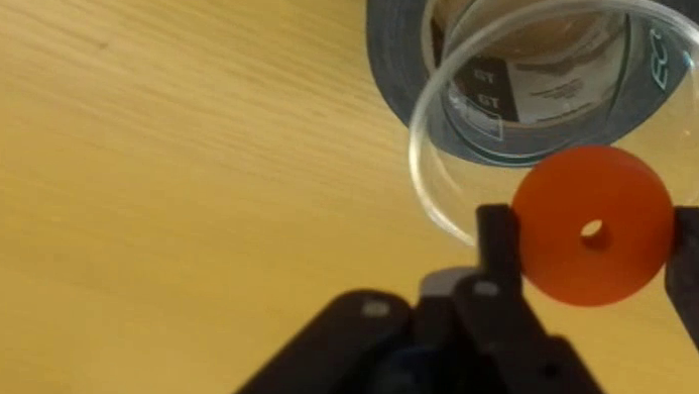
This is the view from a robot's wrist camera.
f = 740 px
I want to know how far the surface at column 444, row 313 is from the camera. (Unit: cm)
12.7cm

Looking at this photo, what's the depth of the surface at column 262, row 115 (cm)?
33.3cm

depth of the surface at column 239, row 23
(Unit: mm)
304mm

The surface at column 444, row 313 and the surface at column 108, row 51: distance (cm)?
23.3cm

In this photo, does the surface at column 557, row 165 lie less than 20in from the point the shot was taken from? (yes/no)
yes

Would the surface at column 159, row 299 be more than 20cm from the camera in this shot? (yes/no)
yes

